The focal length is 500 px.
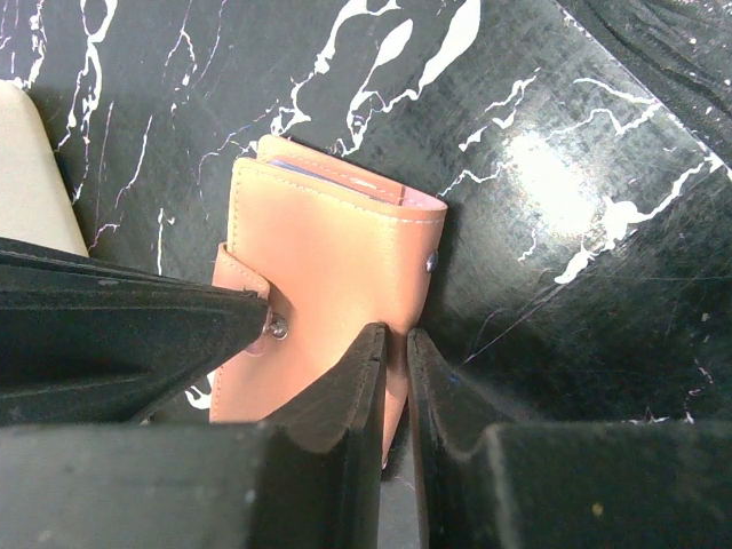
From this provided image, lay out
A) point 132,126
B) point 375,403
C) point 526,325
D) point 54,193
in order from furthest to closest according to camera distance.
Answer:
1. point 54,193
2. point 132,126
3. point 526,325
4. point 375,403

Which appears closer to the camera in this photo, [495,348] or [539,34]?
[539,34]

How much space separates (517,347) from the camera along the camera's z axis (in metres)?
0.134

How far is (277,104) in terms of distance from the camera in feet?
0.563

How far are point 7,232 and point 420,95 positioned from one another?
20.6 centimetres

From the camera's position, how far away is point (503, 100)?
0.125 metres

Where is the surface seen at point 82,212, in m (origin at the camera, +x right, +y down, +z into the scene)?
(-0.145, -0.032, 0.264)

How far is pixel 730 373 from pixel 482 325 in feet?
0.199

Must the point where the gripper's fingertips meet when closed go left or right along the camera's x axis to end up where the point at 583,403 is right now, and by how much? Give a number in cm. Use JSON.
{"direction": "right", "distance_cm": 4.8}

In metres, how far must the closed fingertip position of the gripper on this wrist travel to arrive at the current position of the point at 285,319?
0.040

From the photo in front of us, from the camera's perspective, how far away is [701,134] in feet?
0.337

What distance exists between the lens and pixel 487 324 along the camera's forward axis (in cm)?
13.9

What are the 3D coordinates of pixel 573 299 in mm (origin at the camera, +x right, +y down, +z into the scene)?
(53, 6, 123)

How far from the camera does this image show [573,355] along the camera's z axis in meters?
0.125

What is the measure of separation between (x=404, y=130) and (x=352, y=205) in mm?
28

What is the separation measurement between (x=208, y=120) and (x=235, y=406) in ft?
0.355

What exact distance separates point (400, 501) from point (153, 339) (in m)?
0.098

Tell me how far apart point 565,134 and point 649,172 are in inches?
0.84

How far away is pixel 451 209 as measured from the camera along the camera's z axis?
13.9 centimetres

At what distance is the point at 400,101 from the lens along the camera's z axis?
0.143 m

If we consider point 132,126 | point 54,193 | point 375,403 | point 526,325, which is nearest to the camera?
point 375,403

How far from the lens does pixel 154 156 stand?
0.219 metres

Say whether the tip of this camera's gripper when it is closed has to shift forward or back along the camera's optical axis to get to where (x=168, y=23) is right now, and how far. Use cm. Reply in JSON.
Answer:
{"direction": "forward", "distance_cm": 4.9}

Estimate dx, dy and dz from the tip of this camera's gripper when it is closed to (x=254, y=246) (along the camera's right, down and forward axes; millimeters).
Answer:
(-45, -28, 17)

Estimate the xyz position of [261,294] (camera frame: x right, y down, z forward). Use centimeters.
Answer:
(-3.4, 0.7, 16.6)

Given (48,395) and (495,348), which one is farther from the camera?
(495,348)
